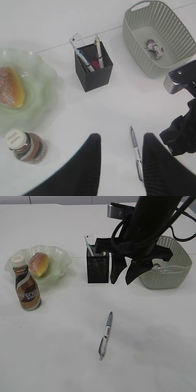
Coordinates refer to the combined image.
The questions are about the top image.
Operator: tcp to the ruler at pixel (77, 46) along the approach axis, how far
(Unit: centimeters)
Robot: 39.1 centimeters
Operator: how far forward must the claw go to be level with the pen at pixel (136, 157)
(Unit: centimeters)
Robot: 32.8 centimeters
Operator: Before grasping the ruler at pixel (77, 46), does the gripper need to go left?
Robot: yes
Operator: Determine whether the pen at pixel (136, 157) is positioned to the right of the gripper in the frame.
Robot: yes
